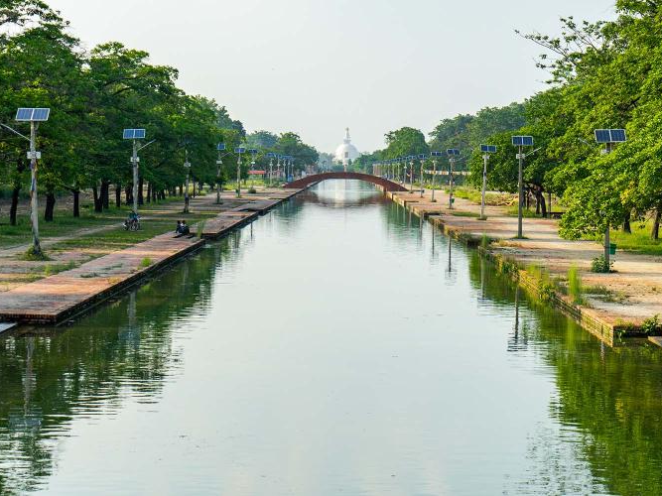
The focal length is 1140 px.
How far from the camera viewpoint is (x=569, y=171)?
142 feet

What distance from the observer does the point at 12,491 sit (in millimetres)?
13453

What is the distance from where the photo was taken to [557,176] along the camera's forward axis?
158 ft

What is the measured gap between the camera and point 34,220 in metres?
39.1

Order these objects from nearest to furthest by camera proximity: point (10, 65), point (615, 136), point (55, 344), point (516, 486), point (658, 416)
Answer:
point (516, 486) → point (658, 416) → point (55, 344) → point (615, 136) → point (10, 65)

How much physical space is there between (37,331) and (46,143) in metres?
25.9

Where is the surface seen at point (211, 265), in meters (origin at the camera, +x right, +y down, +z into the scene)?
(-4.49, 0.65, 43.16)

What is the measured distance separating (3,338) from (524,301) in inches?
600

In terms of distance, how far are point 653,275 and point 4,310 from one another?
20.5 metres

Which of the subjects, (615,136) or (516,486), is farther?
(615,136)

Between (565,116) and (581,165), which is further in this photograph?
(565,116)

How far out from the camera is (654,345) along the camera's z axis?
933 inches

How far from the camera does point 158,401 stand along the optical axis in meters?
18.6

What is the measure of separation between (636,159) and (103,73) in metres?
40.6

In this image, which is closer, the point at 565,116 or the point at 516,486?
the point at 516,486

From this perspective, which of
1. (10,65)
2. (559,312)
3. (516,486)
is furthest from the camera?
(10,65)

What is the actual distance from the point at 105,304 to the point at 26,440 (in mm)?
14483

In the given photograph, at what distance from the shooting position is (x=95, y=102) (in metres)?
62.1

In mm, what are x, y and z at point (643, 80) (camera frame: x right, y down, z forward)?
(11891, -6361, 43303)

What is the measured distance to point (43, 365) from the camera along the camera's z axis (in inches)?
842

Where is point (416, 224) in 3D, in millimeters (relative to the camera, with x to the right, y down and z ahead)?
(5616, -1535, 75115)

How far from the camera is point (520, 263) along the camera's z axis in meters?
41.1

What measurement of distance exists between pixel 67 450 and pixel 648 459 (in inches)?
307
